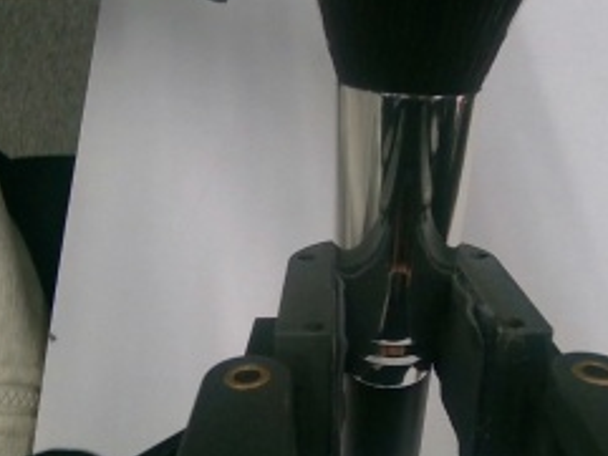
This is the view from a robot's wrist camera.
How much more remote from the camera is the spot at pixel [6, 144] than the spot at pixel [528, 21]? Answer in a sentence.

The spot at pixel [6, 144] sits 78.0 cm further back.

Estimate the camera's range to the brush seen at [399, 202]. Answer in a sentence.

It's roughly 7.9 cm from the lens.

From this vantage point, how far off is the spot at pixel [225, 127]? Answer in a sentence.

The spot at pixel [225, 127] sits about 27.2 cm away.

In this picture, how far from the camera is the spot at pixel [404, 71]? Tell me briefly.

Around 7.0 cm.

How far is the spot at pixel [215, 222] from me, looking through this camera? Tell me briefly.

Roughly 24.7 cm from the viewpoint.

